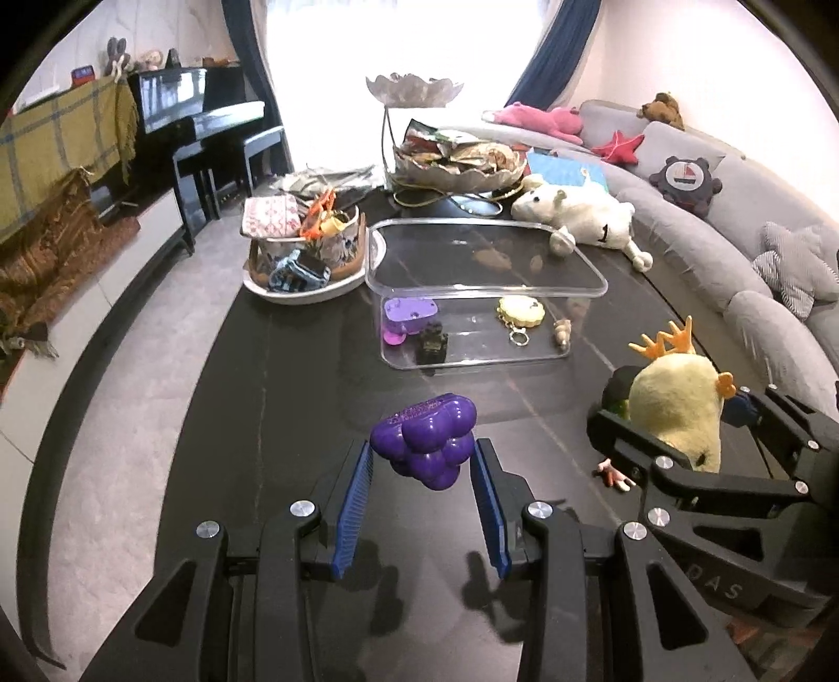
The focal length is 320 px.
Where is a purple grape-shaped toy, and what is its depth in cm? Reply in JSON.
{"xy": [426, 441], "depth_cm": 9.9}
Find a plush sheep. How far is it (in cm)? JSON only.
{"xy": [583, 214], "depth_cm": 49.9}
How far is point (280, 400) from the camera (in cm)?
28.6
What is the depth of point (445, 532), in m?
0.214
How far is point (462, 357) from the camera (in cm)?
32.3
